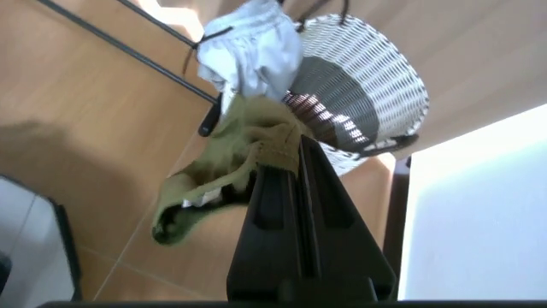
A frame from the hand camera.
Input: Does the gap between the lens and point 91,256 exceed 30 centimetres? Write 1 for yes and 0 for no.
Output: 1
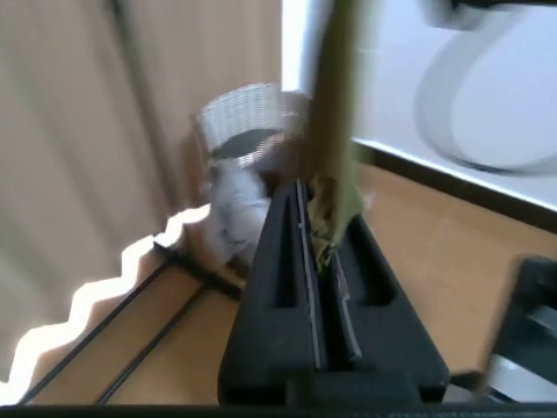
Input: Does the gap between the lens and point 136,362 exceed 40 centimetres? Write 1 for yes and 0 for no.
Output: 1
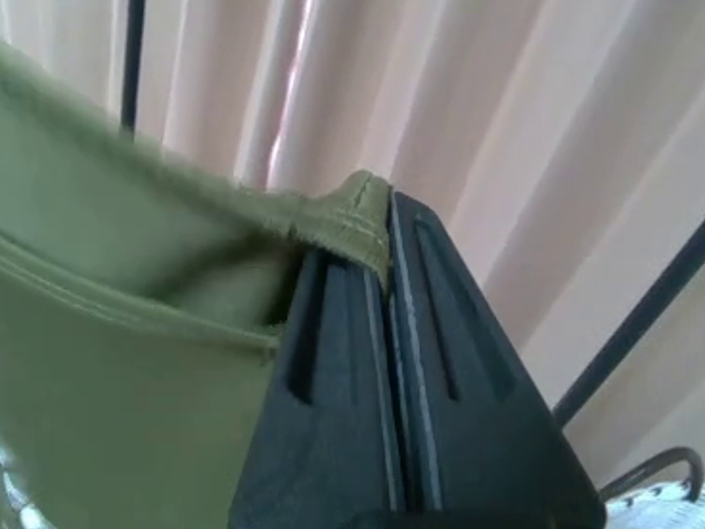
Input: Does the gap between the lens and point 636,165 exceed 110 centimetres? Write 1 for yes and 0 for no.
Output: 0
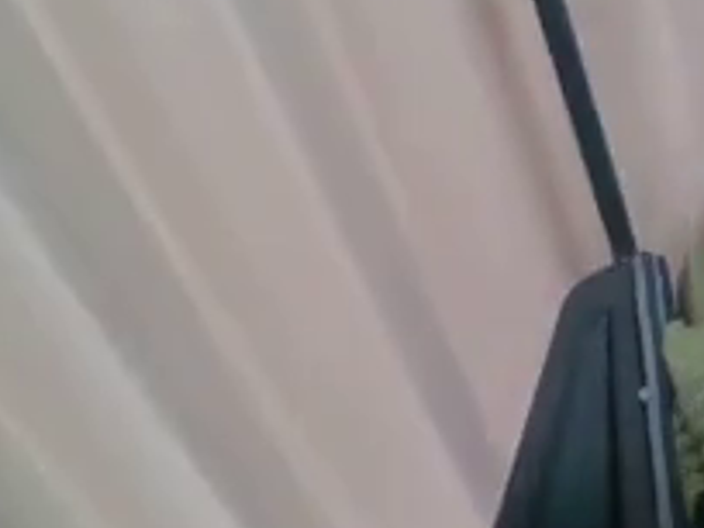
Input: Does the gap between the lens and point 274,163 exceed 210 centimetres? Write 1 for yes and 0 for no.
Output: 0
